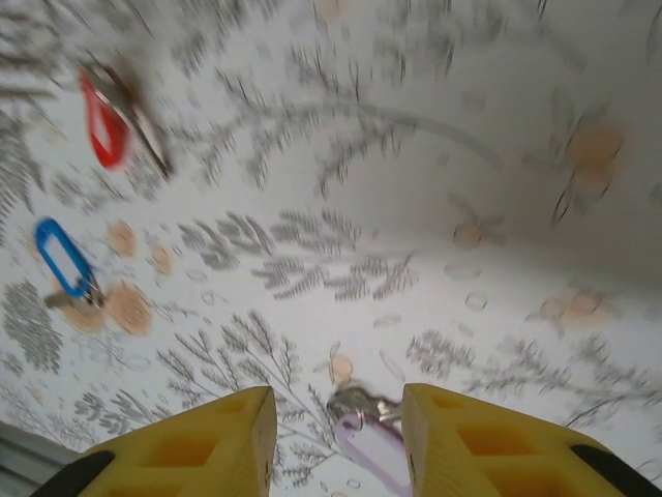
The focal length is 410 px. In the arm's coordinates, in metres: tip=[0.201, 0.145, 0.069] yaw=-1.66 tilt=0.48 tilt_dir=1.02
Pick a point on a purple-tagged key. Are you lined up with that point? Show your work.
Purple-tagged key: pixel (373, 444)
Where the gripper would land: (407, 310)
Offset right in the image: about -0.012 m
Offset up in the image: about -0.062 m
Image right, in the arm's axes = (cos(yaw), sin(yaw)) = (cos(-1.66), sin(-1.66)) = (-0.089, -0.996)
Image up, in the arm's axes = (-sin(yaw), cos(yaw)) = (0.996, -0.089)
Move = offset right * image right + offset up * image up = -0.012 * (-0.089, -0.996) + (-0.062) * (0.996, -0.089) = (-0.061, 0.017) m
Goal = tip + move = (0.201, 0.145) + (-0.061, 0.017) = (0.140, 0.162) m
Length of the move = sqrt((-0.061)^2 + 0.017^2) = 0.063 m
Lined up (within 0.02 m)? 0.063 >= 0.02, so no
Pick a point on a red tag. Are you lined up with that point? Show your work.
Red tag: pixel (107, 128)
Where the gripper would land: (407, 310)
Offset right in the image: about -0.134 m
Offset up in the image: about 0.067 m
Image right, in the arm's axes = (cos(yaw), sin(yaw)) = (cos(-1.66), sin(-1.66)) = (-0.089, -0.996)
Image up, in the arm's axes = (-sin(yaw), cos(yaw)) = (0.996, -0.089)
Move = offset right * image right + offset up * image up = -0.134 * (-0.089, -0.996) + 0.067 * (0.996, -0.089) = (0.079, 0.128) m
Goal = tip + move = (0.201, 0.145) + (0.079, 0.128) = (0.280, 0.273) m
Length of the move = sqrt(0.079^2 + 0.128^2) = 0.150 m
Lined up (within 0.02 m)? 0.150 >= 0.02, so no
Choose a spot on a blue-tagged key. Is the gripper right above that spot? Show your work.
Blue-tagged key: pixel (58, 249)
Where the gripper would land: (407, 310)
Offset right in the image: about -0.191 m
Offset up in the image: about 0.007 m
Image right, in the arm's axes = (cos(yaw), sin(yaw)) = (cos(-1.66), sin(-1.66)) = (-0.089, -0.996)
Image up, in the arm's axes = (-sin(yaw), cos(yaw)) = (0.996, -0.089)
Move = offset right * image right + offset up * image up = -0.191 * (-0.089, -0.996) + 0.007 * (0.996, -0.089) = (0.024, 0.190) m
Goal = tip + move = (0.201, 0.145) + (0.024, 0.190) = (0.225, 0.335) m
Length of the move = sqrt(0.024^2 + 0.190^2) = 0.192 m
Lined up (within 0.02 m)? 0.192 >= 0.02, so no
